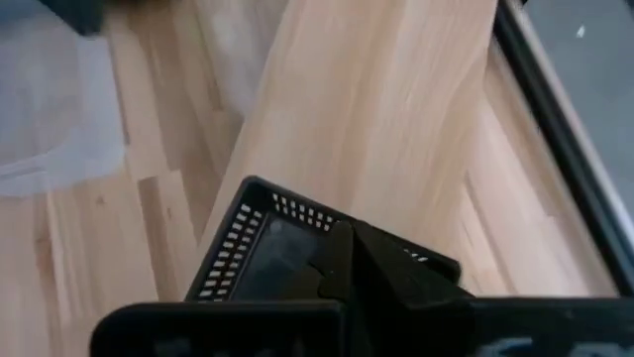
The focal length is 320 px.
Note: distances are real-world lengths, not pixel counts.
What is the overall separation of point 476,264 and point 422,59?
0.654 feet

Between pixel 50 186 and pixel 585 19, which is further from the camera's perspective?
pixel 585 19

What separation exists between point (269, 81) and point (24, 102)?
26.5cm

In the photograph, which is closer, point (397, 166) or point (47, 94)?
point (397, 166)

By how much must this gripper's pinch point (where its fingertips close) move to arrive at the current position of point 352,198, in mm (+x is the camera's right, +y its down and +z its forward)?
(13, -2, 162)

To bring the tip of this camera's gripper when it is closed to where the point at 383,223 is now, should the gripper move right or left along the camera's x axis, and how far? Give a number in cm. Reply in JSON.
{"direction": "right", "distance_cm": 3.9}

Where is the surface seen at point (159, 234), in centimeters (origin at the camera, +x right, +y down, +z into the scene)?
(-15.6, 5.3, 30.4)

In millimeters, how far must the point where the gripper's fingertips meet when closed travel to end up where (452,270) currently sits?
135

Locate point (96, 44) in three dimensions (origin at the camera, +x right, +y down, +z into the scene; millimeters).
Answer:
(-249, -147, 347)

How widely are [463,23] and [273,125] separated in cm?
20.8

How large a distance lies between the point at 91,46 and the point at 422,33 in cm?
35.0

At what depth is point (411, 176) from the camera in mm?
277

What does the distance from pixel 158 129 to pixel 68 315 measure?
0.620 ft

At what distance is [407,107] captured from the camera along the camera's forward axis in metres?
0.290

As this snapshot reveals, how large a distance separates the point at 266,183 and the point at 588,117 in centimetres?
155.5

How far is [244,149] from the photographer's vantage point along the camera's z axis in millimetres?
279

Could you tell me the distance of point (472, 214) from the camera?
0.311m

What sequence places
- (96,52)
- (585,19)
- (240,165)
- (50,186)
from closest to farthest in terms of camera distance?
1. (240,165)
2. (50,186)
3. (96,52)
4. (585,19)

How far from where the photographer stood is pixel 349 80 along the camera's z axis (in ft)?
0.969

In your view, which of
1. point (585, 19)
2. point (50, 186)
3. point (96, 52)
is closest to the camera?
point (50, 186)

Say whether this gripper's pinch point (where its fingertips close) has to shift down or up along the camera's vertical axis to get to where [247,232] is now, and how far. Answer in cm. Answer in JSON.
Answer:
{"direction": "down", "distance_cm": 2.4}

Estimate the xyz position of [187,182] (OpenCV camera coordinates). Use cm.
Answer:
(-13.4, 0.4, 31.5)

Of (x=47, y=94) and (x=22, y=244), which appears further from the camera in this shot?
(x=47, y=94)

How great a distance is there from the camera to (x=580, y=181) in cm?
30.9

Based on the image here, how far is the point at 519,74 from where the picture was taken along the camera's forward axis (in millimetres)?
341

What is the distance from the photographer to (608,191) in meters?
0.302

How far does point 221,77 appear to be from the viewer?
13.41 inches
